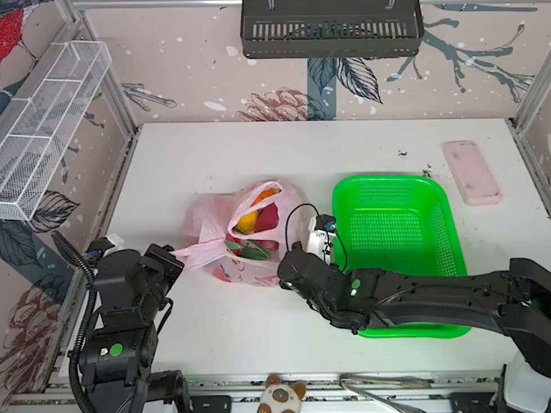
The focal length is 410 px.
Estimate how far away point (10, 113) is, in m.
0.765
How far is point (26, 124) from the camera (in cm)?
79.0
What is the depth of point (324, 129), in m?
1.266
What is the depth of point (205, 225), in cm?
79.0
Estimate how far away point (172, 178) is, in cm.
112.4
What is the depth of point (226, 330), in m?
0.879
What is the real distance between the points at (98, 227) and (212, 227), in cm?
46.3
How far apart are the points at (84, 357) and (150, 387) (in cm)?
17.8
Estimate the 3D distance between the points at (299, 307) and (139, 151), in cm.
66.9
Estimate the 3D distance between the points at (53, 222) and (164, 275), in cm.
42.1
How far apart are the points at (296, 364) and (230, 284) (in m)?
0.212
